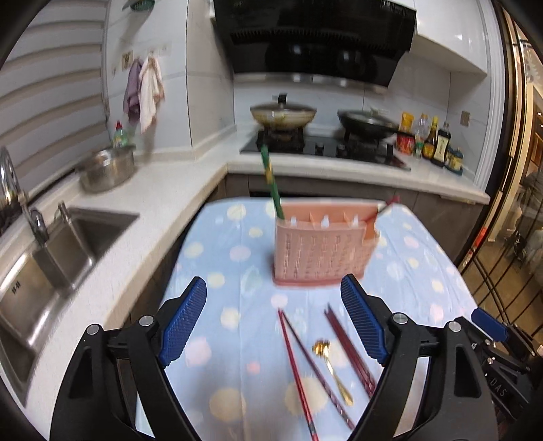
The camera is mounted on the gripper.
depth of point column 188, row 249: 44.4 centimeters
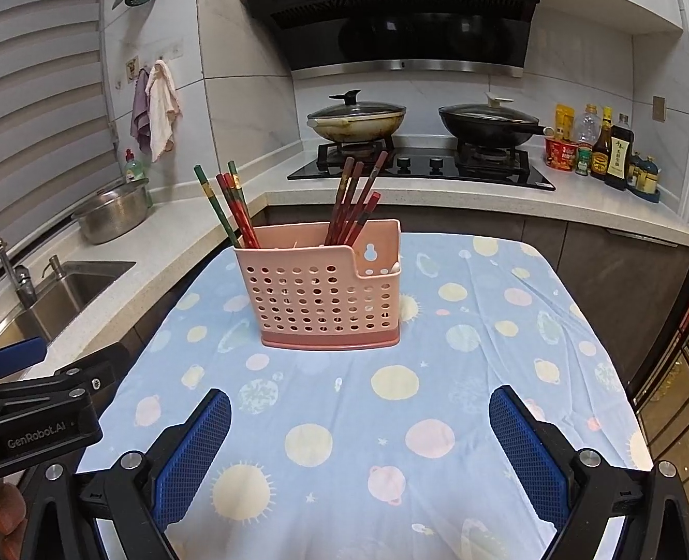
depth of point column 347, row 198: 35.8 centimeters
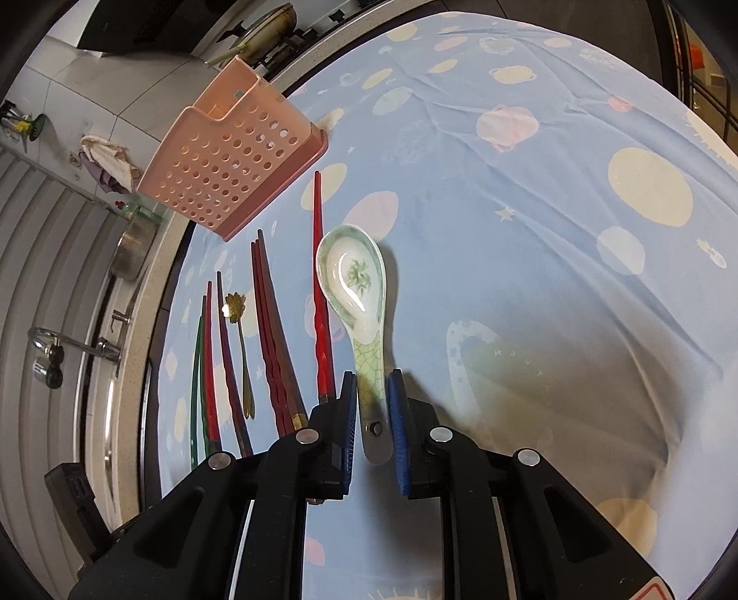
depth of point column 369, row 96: 25.7 centimeters
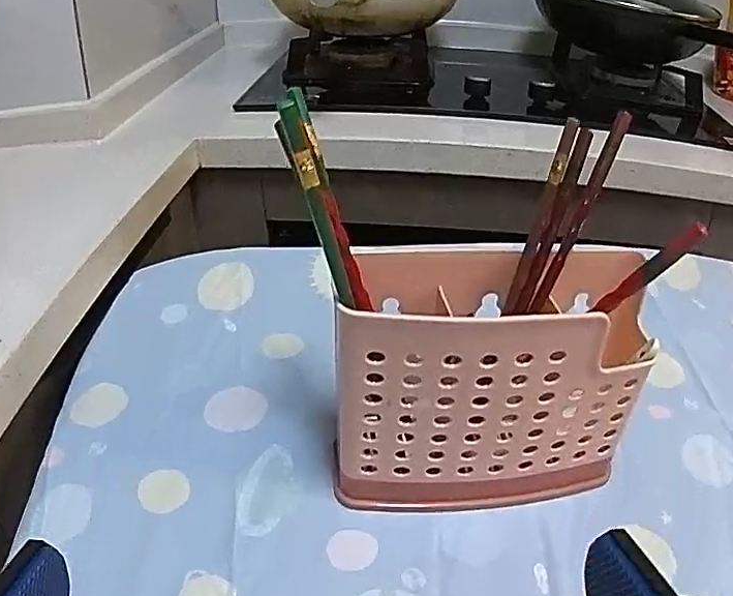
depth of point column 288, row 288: 55.8 centimeters
